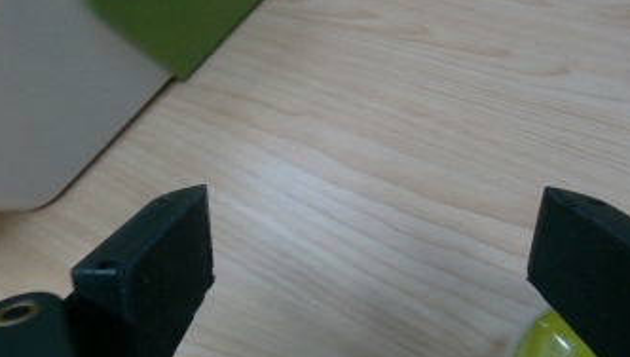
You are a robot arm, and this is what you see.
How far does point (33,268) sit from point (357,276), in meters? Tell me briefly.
They're about 0.139 m apart.
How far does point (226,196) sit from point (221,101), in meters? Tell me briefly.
They're about 0.062 m apart.
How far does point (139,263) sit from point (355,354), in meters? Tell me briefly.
They're about 0.110 m apart.
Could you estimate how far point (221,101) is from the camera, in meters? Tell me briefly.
Estimated at 0.228 m.
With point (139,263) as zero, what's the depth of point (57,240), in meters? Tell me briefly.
Point (57,240) is farther by 0.122 m.
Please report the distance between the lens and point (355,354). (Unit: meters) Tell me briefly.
Somewhere near 0.151 m.
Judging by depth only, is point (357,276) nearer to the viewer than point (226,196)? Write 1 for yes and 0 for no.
1
